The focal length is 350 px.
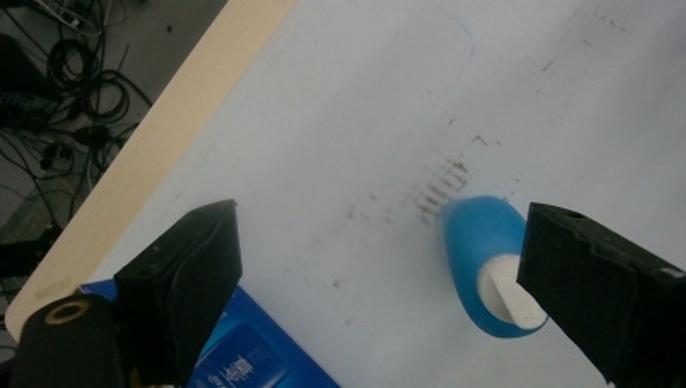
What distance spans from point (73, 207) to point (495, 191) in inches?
62.30

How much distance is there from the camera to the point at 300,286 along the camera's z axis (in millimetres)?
390

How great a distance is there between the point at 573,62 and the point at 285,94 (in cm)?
30.0

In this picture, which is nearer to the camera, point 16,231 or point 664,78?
point 664,78

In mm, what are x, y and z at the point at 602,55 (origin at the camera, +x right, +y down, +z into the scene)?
(251, -135, 337)

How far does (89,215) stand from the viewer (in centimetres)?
48.1

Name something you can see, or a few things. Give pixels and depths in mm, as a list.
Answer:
- bottle [479, 241]: 199 mm
- blue carton [241, 356]: 309 mm

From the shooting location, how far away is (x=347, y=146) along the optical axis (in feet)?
1.269

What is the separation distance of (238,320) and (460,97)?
319 millimetres

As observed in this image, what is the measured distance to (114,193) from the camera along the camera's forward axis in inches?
18.60

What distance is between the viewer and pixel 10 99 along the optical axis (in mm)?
1393

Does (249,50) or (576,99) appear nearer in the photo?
(576,99)

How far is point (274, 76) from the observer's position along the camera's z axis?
0.408 meters

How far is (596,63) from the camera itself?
338 mm

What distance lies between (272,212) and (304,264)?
69 millimetres

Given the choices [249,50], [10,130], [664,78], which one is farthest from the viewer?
[10,130]

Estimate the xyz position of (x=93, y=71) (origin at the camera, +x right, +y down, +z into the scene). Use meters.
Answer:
(-0.988, -0.484, 1.374)

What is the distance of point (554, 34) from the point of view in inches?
13.68
